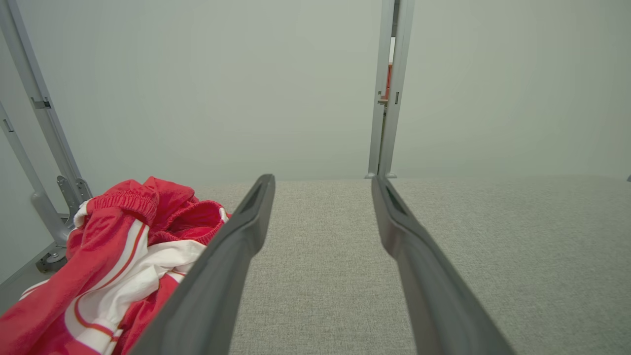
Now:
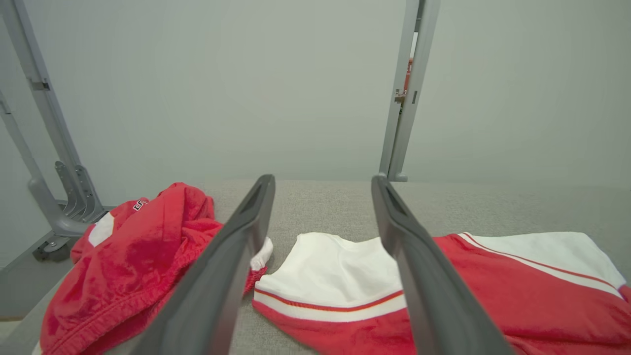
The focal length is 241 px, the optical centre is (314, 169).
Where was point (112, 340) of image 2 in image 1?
hidden
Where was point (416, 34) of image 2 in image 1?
[393, 39]
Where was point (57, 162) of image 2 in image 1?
[59, 177]
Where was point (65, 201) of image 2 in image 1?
[67, 214]
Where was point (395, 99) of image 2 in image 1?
[378, 101]
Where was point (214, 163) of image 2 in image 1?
[208, 171]
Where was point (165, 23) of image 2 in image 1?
[156, 41]
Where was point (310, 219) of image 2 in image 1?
[290, 213]
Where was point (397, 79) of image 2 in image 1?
[378, 81]
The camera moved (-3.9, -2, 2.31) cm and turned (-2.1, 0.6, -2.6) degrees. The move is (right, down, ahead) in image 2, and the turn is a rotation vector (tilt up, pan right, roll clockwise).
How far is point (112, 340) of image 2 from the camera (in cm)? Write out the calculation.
In image 1: hidden, so can't triangulate
Estimated depth ≈ 19.3 cm
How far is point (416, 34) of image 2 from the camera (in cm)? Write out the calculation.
In image 1: (393, 39)
Lens distortion: small
Without the rotation = (393, 39) rotated by (2.1, -0.6, 2.6) degrees = (398, 32)
Shift in x = 398 − 416 = -18 px
Pixels from centre = 398 − 314 = 84 px
Depth = (focal length × move right − pixels from centre × move ahead) / shift = (241 × (-3.9) − 84 × 2.31) / (-18) = (-939.9 − 194.04) / (-18) = -1133.94 / (-18) = 63.0 cm
